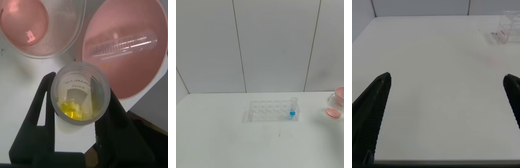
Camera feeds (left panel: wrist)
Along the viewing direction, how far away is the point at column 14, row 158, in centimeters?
6.1cm

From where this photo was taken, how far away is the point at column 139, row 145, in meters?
0.074m

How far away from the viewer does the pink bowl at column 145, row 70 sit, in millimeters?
270mm

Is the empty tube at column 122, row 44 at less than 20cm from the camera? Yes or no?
no

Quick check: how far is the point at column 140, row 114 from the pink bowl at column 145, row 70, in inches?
22.6in

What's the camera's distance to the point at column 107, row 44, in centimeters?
26.6cm

